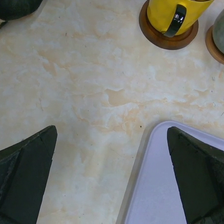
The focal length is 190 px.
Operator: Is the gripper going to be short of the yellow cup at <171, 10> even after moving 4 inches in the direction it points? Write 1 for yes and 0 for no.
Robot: 1
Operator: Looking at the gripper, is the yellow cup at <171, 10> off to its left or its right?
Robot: My answer: right.
